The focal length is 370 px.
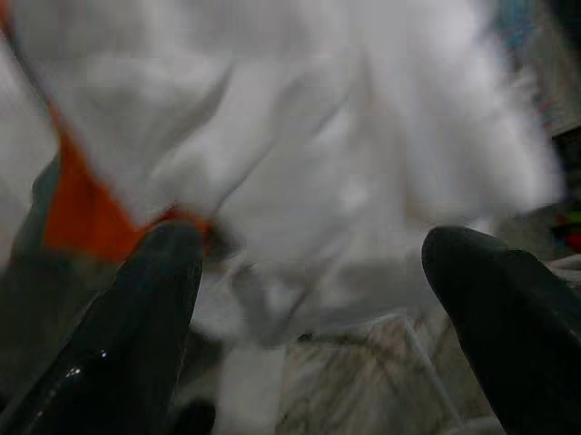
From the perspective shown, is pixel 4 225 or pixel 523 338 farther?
pixel 4 225

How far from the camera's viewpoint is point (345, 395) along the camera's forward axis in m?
0.898

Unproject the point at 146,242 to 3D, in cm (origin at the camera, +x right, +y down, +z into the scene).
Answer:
(-3.4, 0.5, 8.4)

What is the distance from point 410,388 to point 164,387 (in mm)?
1095

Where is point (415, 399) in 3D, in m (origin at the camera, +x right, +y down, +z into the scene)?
(0.332, 0.497, 1.017)

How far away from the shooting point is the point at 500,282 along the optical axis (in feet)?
0.235

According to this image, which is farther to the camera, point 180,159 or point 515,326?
point 180,159

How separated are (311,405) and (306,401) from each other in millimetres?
17

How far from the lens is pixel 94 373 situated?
0.054 meters

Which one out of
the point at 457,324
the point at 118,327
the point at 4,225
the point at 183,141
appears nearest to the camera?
the point at 118,327

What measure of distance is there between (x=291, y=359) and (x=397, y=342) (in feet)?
1.111

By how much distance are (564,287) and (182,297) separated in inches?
2.90

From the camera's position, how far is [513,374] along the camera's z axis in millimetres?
69

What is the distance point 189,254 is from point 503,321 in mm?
67

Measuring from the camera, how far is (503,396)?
71 mm

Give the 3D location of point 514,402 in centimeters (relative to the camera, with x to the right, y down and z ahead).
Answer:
(4.1, 3.4, 6.9)

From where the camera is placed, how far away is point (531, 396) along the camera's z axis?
6.5 centimetres

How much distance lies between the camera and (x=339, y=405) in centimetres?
88.6

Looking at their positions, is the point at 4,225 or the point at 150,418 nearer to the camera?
the point at 150,418

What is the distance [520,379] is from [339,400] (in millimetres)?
920

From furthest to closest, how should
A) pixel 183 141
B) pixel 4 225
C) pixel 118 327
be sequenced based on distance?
pixel 4 225, pixel 183 141, pixel 118 327

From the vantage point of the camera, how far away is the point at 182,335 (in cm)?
8.2

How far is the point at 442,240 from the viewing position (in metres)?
0.096
